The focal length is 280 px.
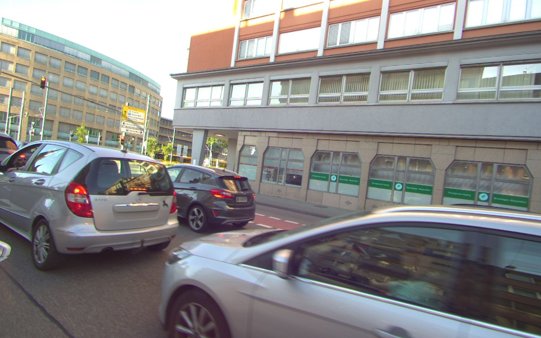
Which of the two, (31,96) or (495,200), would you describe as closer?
(495,200)

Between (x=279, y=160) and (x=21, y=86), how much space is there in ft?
240

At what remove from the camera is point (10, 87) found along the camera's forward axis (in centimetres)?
6008

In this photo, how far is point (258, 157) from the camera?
1844cm

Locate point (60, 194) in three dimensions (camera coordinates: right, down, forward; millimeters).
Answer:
(-2510, 201, 3308)

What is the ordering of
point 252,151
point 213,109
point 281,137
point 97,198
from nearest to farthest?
point 97,198
point 281,137
point 252,151
point 213,109

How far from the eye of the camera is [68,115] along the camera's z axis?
223 feet

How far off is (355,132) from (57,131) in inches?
3027

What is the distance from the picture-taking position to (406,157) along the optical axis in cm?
1384

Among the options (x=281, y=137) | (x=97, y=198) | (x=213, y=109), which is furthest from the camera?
(x=213, y=109)

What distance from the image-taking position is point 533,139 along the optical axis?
11075 millimetres

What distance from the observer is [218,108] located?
65.7ft

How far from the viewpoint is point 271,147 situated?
1801cm

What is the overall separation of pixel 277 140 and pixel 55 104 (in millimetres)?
71879

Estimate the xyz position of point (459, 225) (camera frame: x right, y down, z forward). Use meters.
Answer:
(0.96, 0.24, 1.42)

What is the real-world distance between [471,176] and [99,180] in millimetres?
14162

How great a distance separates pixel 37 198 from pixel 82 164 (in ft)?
2.44

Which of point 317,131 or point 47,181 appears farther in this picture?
point 317,131

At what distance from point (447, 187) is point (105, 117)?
83.6 m

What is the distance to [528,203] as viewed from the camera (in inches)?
446

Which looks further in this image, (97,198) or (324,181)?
(324,181)

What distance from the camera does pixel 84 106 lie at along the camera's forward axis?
232 ft

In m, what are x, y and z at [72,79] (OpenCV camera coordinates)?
(-48.70, -22.85, 67.92)
